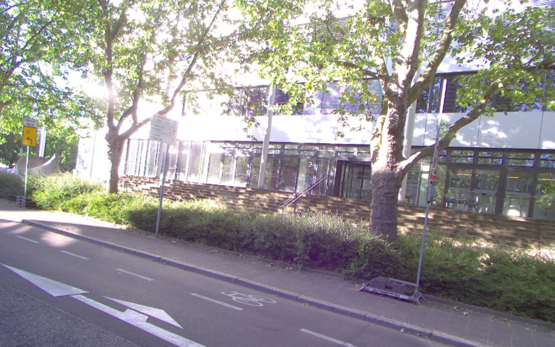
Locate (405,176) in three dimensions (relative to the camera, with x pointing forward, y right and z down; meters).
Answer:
(8.86, 3.00, 0.08)

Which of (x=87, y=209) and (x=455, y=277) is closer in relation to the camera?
(x=455, y=277)

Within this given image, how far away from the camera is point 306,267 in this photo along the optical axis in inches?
342

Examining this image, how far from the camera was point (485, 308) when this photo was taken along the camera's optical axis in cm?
688

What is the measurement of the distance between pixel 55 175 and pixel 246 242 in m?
13.2

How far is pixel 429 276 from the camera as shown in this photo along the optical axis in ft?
24.5

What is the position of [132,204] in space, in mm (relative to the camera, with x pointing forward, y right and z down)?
(13112, -5135, 1052)

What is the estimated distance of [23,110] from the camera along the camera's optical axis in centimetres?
2179

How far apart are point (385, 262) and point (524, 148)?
549 inches

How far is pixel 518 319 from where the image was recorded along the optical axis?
6534 millimetres

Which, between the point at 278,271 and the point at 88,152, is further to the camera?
the point at 88,152

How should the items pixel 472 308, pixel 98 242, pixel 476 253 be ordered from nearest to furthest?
pixel 472 308 < pixel 476 253 < pixel 98 242

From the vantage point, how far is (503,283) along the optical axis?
23.8 feet

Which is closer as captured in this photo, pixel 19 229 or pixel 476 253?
pixel 476 253

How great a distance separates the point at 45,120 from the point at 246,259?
20709mm

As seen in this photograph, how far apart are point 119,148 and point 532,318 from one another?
44.6ft

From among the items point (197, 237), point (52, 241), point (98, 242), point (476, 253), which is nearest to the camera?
point (476, 253)

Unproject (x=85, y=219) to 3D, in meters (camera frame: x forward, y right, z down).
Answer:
(13.07, -6.83, 1.59)

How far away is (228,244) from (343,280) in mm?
3419

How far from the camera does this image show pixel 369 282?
309 inches

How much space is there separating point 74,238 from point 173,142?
382cm

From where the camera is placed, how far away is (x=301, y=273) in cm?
844

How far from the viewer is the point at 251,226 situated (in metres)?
10.1
